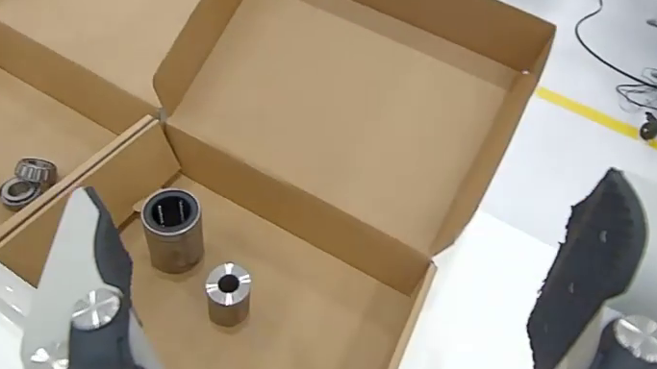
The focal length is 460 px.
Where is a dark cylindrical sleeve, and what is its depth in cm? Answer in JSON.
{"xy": [173, 231], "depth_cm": 38.8}
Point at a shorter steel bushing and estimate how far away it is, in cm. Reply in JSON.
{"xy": [229, 291], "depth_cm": 40.2}
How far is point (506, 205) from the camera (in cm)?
135.8
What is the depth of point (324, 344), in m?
0.417
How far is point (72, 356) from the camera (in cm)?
7.7
